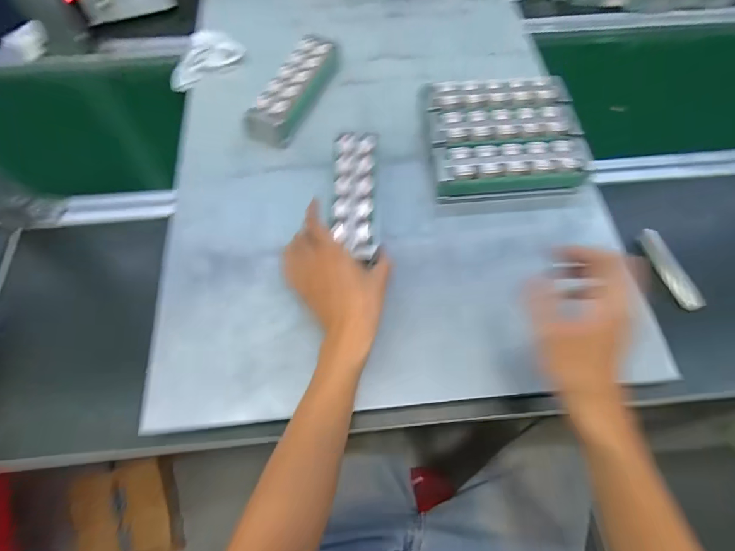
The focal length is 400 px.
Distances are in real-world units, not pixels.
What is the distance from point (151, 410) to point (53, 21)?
72.7 centimetres

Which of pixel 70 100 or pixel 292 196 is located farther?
pixel 70 100

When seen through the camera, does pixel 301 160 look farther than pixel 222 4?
No

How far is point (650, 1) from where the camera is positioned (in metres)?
0.74

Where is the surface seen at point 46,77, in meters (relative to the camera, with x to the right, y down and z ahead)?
(-0.539, -0.332, 0.666)

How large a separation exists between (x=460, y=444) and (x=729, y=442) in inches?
22.88

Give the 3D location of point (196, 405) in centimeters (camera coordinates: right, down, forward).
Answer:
(-17.1, 13.1, 39.8)

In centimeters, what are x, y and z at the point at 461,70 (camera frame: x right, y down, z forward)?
(15.2, -33.2, 64.1)

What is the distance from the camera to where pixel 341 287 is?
1.308ft

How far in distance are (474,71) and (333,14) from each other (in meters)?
0.30

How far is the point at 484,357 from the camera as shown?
432 millimetres

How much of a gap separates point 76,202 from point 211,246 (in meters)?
0.25

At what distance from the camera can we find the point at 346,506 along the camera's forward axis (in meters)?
0.49

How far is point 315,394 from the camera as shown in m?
0.36

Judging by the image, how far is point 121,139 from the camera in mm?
816

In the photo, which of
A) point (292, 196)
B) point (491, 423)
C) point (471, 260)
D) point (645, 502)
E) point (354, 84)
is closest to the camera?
point (645, 502)

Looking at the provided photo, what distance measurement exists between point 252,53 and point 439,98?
1.140 ft

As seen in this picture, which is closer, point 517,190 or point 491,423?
point 517,190

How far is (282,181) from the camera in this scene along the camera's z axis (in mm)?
527

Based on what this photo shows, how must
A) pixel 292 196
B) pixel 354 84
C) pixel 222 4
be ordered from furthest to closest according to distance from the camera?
pixel 222 4 → pixel 354 84 → pixel 292 196

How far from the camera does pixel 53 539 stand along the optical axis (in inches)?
38.71

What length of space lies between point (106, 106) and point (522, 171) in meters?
0.78

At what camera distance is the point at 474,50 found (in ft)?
2.14
